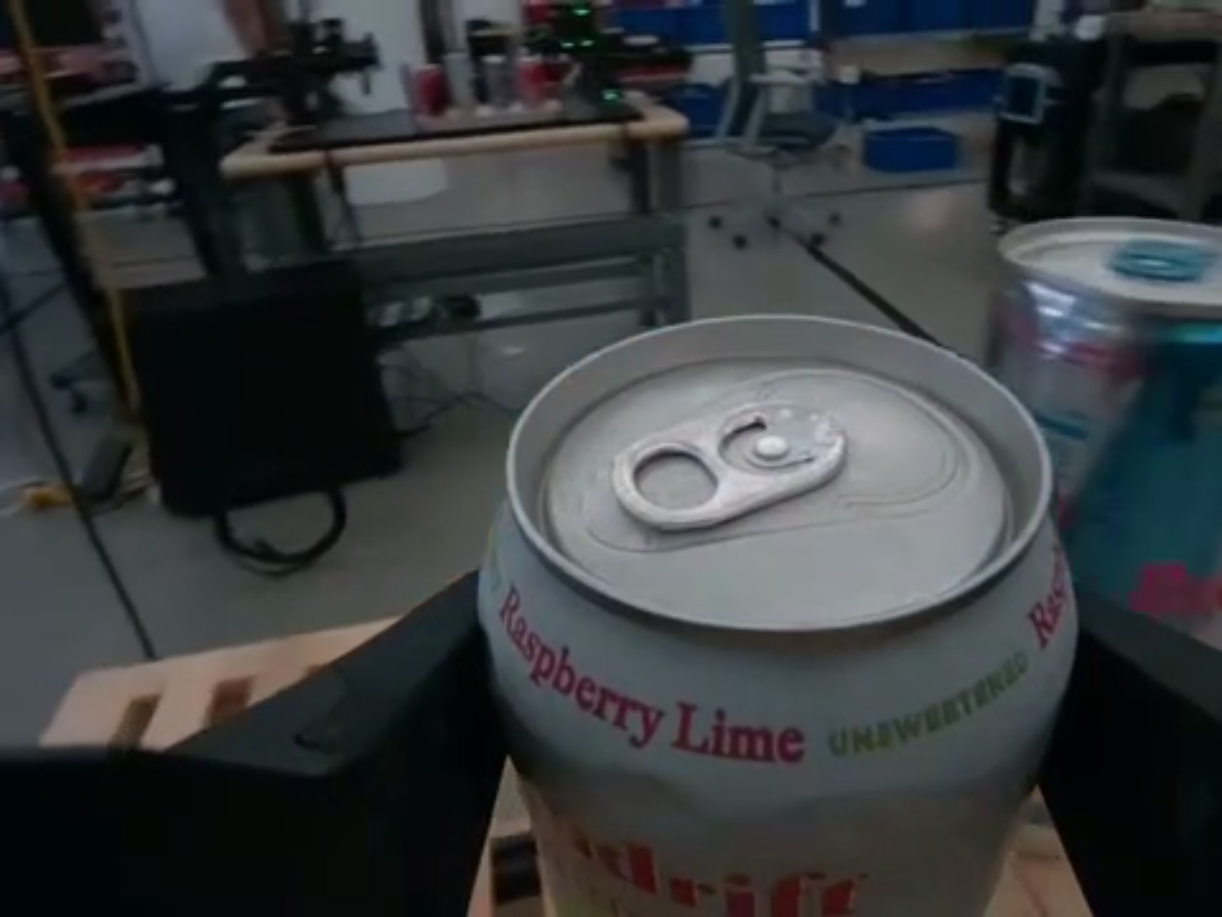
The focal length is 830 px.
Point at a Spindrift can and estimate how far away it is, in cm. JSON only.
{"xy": [780, 620], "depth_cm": 7.3}
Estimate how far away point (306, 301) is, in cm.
205.7
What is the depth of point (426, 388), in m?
2.664
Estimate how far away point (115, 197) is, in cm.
343.7
